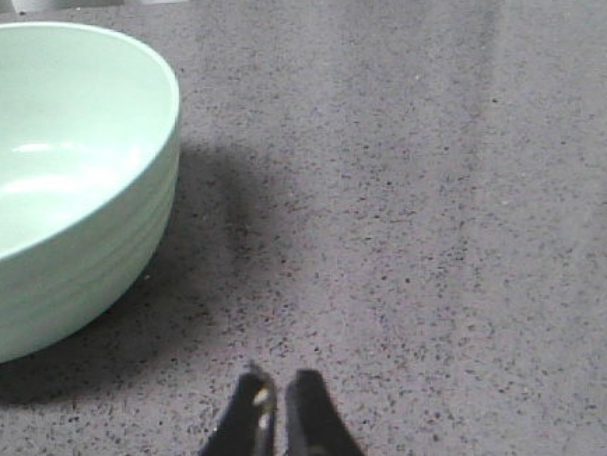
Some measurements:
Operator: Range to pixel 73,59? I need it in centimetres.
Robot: Around 35.8cm.
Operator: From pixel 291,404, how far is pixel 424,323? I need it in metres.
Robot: Close to 0.222m.
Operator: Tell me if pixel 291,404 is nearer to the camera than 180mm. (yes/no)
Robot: Yes.
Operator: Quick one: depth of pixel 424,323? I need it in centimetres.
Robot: Its depth is about 31.4cm.
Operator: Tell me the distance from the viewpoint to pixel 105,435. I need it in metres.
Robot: Approximately 0.276m.
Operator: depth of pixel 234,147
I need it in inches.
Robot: Close to 17.0in.
